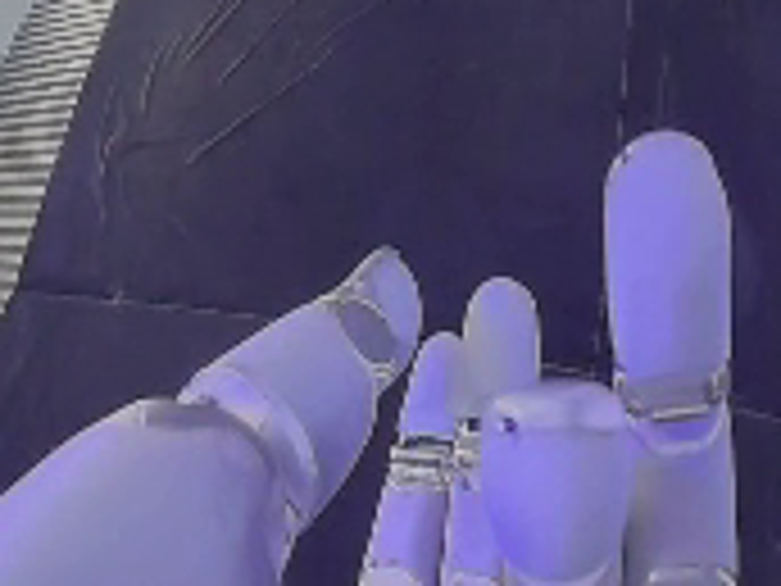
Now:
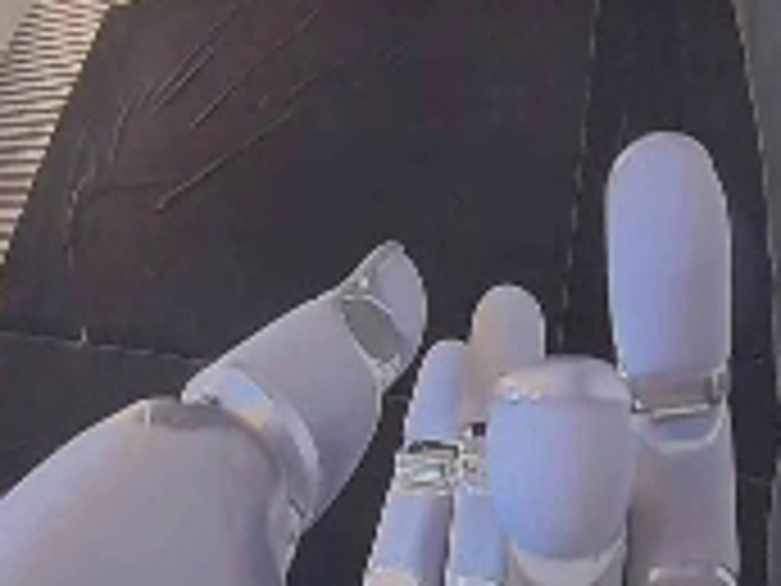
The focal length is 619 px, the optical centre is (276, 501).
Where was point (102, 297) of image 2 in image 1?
[137, 252]
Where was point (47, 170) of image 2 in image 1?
[76, 129]
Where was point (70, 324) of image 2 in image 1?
[104, 283]
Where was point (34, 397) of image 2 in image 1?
[71, 355]
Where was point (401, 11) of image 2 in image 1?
out of view
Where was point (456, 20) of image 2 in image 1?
out of view
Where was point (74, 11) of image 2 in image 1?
out of view
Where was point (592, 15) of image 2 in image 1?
out of view
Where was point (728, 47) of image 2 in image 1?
out of view
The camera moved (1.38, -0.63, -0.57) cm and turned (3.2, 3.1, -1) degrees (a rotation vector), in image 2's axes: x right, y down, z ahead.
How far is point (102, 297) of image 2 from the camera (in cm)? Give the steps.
Match in image 1: (137, 252)
Lens distortion: too large to triangulate
Depth: about 101.9 cm
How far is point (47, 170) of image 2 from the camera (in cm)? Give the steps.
Match in image 1: (76, 129)
Lens distortion: too large to triangulate
Depth: about 118.0 cm
